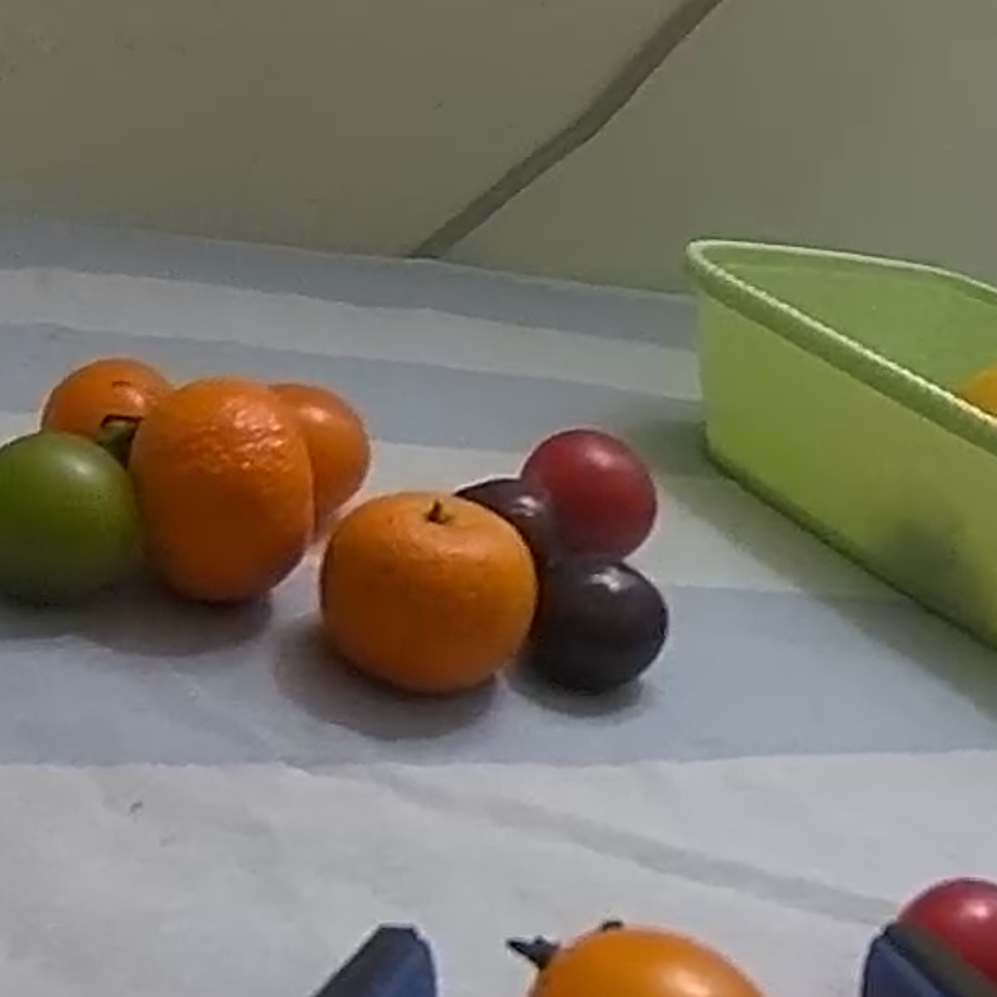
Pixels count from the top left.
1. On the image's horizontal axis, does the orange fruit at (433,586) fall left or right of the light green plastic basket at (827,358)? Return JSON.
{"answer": "left"}
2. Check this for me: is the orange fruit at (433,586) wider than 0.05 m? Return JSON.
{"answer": false}
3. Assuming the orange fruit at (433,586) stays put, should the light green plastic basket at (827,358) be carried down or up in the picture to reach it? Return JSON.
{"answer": "down"}
